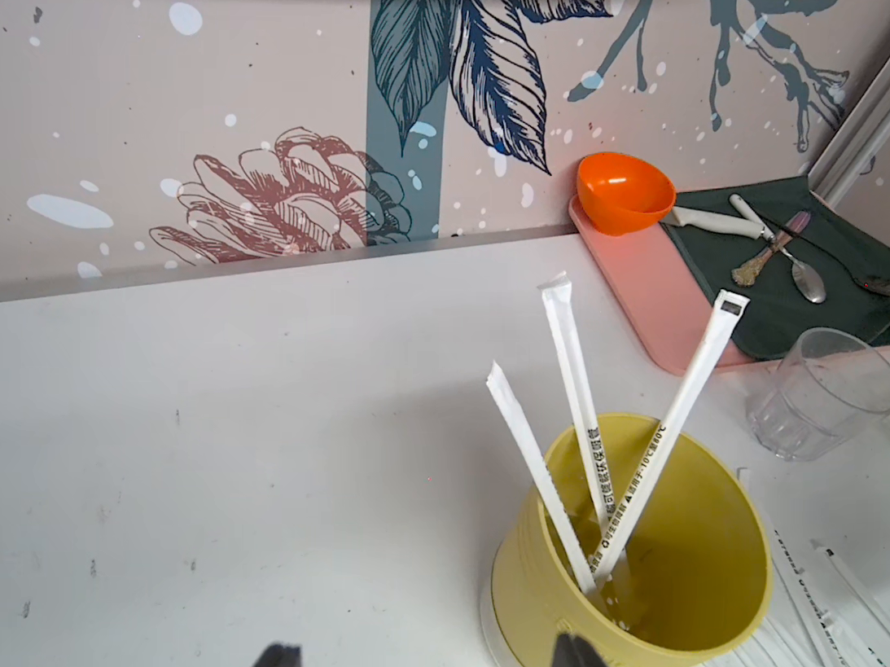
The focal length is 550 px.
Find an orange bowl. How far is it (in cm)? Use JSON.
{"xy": [625, 190], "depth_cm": 66.4}
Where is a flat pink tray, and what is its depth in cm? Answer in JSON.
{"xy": [637, 296], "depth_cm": 60.0}
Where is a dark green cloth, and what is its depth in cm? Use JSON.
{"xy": [841, 252], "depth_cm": 68.5}
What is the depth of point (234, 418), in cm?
44.8
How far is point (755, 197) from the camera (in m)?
0.75
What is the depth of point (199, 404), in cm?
45.2
